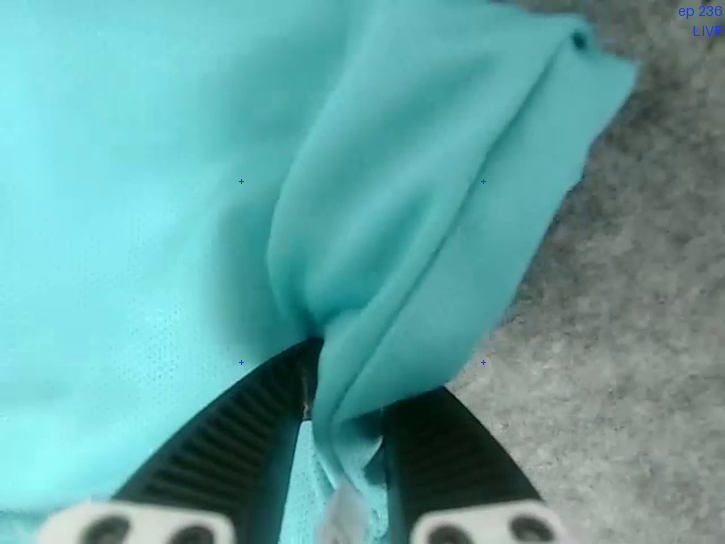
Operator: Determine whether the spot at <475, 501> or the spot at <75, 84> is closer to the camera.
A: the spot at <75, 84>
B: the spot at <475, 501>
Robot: B
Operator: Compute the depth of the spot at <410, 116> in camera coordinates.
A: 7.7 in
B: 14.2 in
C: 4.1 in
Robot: C
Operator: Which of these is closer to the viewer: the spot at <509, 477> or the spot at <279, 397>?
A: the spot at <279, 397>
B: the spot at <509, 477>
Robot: B
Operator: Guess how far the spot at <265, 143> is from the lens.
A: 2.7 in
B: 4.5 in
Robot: B
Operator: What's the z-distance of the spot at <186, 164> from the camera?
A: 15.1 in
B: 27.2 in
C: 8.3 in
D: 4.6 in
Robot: D
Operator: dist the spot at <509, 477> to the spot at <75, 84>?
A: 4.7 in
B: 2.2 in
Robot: A
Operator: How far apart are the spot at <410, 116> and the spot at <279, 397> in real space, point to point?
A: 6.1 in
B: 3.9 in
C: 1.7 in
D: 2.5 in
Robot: D
